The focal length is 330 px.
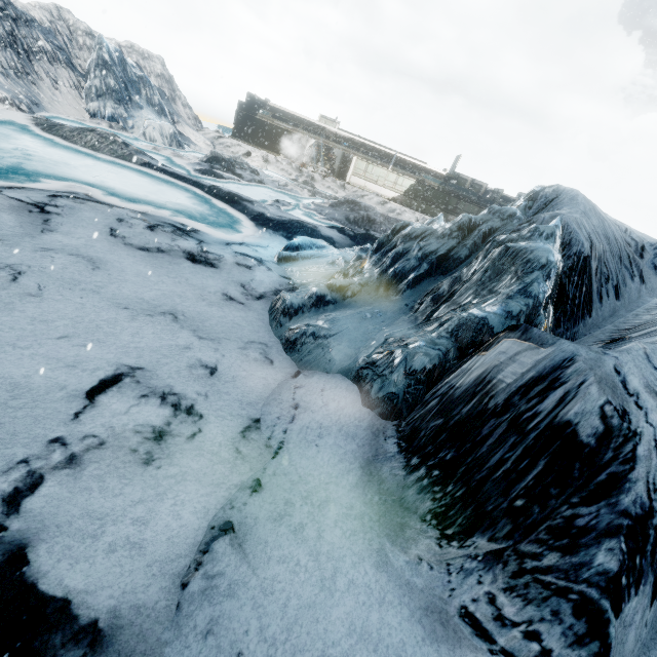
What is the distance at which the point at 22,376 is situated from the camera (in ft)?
15.1

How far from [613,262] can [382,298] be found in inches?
199

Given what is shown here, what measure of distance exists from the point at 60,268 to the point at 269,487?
21.7ft

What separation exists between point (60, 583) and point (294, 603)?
2088 mm

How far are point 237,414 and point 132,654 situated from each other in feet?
9.62

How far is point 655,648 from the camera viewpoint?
2645mm

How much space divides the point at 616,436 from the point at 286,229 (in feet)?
46.8

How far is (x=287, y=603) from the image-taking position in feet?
10.3

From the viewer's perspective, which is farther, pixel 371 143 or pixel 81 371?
pixel 371 143

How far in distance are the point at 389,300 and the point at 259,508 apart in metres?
4.97

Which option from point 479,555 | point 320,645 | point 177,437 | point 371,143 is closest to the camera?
point 320,645

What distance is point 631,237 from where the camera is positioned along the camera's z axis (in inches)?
325

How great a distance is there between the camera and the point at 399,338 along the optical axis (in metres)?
6.09

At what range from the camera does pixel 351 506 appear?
13.9 feet

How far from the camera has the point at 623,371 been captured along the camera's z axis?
3.12m

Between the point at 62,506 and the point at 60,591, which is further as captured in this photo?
the point at 62,506

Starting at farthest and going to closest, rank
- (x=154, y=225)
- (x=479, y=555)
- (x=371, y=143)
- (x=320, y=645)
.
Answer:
(x=371, y=143)
(x=154, y=225)
(x=479, y=555)
(x=320, y=645)

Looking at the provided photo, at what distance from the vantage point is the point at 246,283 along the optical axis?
9312 millimetres

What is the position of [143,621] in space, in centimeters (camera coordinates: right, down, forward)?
(-163, 258, 289)

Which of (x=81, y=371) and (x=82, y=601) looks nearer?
(x=82, y=601)

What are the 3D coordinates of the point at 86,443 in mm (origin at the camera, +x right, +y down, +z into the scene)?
(-2944, 1406, 4000)

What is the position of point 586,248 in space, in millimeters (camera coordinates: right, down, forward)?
(5053, -1557, 6430)

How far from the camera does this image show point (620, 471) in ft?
9.13
